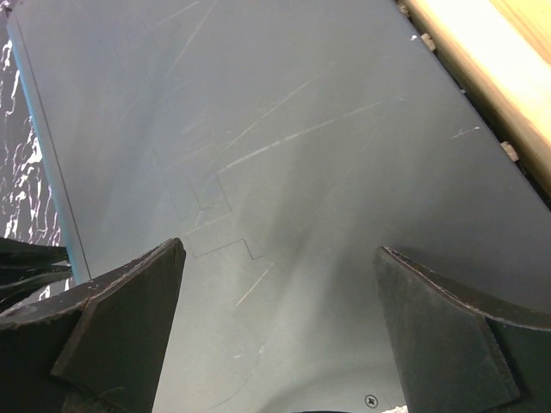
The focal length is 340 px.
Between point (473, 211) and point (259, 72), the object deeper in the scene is point (259, 72).
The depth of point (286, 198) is 0.178 meters.
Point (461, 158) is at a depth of 0.139 meters.
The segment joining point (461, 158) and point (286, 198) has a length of 0.083 meters.
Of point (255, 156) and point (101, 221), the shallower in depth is point (255, 156).
